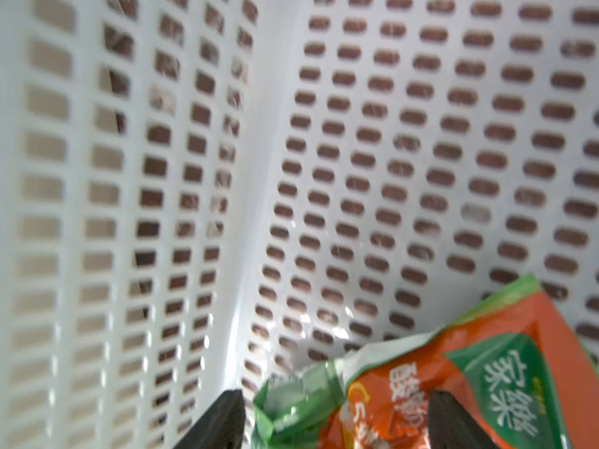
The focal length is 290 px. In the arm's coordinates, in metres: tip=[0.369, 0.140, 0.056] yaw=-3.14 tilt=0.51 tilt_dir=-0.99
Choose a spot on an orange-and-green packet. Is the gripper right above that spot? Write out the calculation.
Orange-and-green packet: pixel (342, 437)
Spot straight below the gripper: (350, 375)
Gap right in the image: about -0.002 m
Gap up in the image: about -0.021 m
Image right, in the arm's axes = (cos(yaw), sin(yaw)) = (cos(-3.14), sin(-3.14)) = (-1.000, -0.002)
Image up, in the arm's axes = (-sin(yaw), cos(yaw)) = (0.002, -1.000)
Move = gap right * image right + gap up * image up = -0.002 * (-1.000, -0.002) + (-0.021) * (0.002, -1.000) = (0.002, 0.021) m
Target = tip + move = (0.369, 0.140) + (0.002, 0.021) = (0.371, 0.161) m
Distance to move = sqrt(0.002^2 + 0.021^2) = 0.021 m
Lined up (within 0.02 m)? 0.021 >= 0.02, so no
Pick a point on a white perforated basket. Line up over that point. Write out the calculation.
White perforated basket: pixel (238, 181)
Spot straight below the gripper: (350, 375)
Gap right in the image: about -0.051 m
Gap up in the image: about 0.073 m
Image right, in the arm's axes = (cos(yaw), sin(yaw)) = (cos(-3.14), sin(-3.14)) = (-1.000, -0.002)
Image up, in the arm's axes = (-sin(yaw), cos(yaw)) = (0.002, -1.000)
Move = gap right * image right + gap up * image up = -0.051 * (-1.000, -0.002) + 0.073 * (0.002, -1.000) = (0.051, -0.073) m
Target = tip + move = (0.369, 0.140) + (0.051, -0.073) = (0.420, 0.067) m
Distance to move = sqrt(0.051^2 + (-0.073)^2) = 0.089 m
Lined up already (within 0.02 m)? 0.089 >= 0.02, so no
